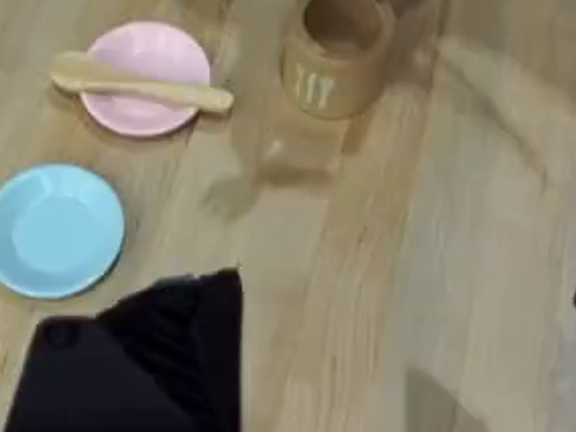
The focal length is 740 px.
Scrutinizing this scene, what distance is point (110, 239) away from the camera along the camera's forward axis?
40.4 centimetres

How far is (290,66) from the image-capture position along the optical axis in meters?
0.434

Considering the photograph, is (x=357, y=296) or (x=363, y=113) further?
(x=363, y=113)

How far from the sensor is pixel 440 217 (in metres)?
0.435

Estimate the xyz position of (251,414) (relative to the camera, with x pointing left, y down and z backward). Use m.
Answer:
(0.019, 0.103, -0.382)

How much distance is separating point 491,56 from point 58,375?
1.357 feet

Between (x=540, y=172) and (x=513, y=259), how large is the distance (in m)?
0.060

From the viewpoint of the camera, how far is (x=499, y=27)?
0.491 metres

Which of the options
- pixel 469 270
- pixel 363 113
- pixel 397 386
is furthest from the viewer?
pixel 363 113

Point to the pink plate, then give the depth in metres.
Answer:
(133, 109), 0.441 metres

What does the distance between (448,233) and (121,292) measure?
0.189 meters

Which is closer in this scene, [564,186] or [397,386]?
[397,386]

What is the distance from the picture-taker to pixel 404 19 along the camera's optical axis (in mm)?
488

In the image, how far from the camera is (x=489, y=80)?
1.555 feet

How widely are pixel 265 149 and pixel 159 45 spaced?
9.3 centimetres

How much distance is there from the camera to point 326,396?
389mm

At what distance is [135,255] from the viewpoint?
16.19 inches

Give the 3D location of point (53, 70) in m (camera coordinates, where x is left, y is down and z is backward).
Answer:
(0.139, -0.086, -0.435)
